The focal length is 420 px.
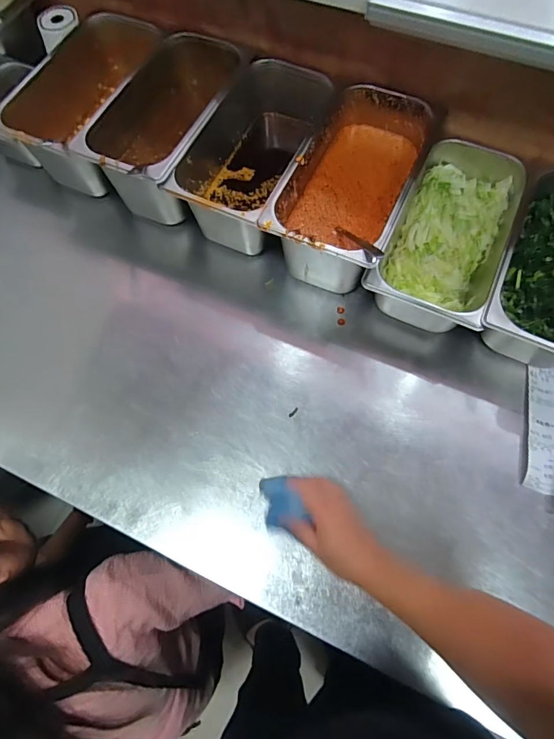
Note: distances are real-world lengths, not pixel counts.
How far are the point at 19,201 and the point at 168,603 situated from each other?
2.731 ft

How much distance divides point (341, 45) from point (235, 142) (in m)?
0.215

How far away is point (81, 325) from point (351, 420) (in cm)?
49.9

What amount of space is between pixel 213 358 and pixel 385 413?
0.278 meters

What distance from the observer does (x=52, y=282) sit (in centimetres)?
78.7

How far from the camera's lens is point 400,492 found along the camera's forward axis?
58.6cm

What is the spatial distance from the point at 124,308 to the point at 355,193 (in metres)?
0.452

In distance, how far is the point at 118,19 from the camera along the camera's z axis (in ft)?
2.430

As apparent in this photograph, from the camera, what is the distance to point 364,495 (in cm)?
58.4

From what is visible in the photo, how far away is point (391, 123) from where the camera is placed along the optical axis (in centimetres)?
67.0

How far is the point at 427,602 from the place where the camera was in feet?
1.315

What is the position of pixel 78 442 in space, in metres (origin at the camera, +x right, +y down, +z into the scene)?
(-0.295, 0.108, 0.620)

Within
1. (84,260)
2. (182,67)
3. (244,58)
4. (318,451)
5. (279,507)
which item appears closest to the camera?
(279,507)

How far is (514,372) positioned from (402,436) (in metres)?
0.200

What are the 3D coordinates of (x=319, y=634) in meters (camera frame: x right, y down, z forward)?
(0.053, 0.330, 0.520)

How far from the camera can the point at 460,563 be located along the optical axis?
55.2cm

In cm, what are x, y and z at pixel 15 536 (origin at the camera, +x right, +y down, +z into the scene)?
(-39.2, 25.0, 62.8)

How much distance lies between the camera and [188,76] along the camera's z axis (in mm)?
743

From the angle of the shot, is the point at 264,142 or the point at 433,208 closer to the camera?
the point at 433,208

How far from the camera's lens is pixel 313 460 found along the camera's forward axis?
59.7 cm

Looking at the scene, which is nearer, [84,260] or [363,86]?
[363,86]

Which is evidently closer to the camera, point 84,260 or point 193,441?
point 193,441

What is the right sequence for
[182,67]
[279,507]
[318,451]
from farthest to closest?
[182,67] > [318,451] > [279,507]
